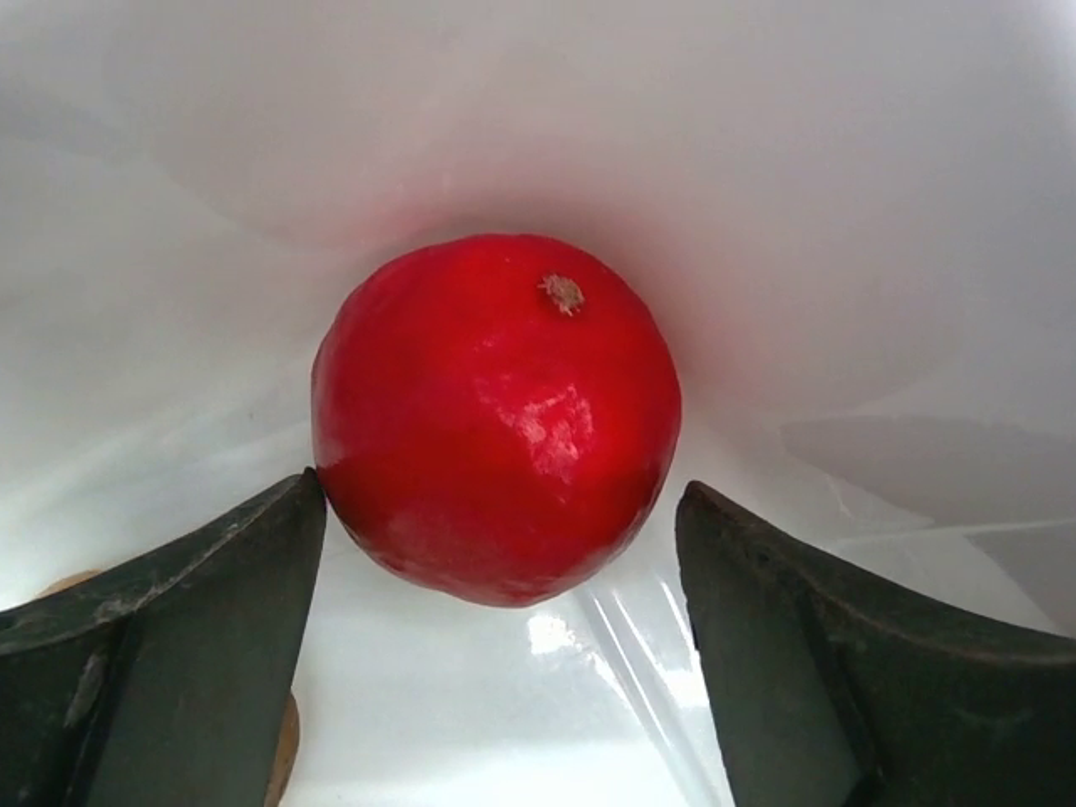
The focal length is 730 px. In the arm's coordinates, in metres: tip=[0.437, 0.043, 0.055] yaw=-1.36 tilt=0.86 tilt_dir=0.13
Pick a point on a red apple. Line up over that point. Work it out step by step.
Red apple: pixel (496, 399)
Where the gripper would land: (497, 501)
Gap right in the picture ≈ -0.002 m
Gap up in the picture ≈ 0.021 m
Picture right, in the arm's axes = (cos(yaw), sin(yaw)) = (cos(-1.36), sin(-1.36)) = (0.209, -0.978)
Picture up, in the arm's axes = (-sin(yaw), cos(yaw)) = (0.978, 0.209)
Move = gap right × picture right + gap up × picture up = -0.002 × (0.209, -0.978) + 0.021 × (0.978, 0.209) = (0.020, 0.006) m
Goal = tip + move = (0.437, 0.043) + (0.020, 0.006) = (0.457, 0.049) m
Length of the move = √(0.020² + 0.006²) = 0.021 m
Already lined up (within 0.02 m)? 0.021 ≥ 0.02, so no
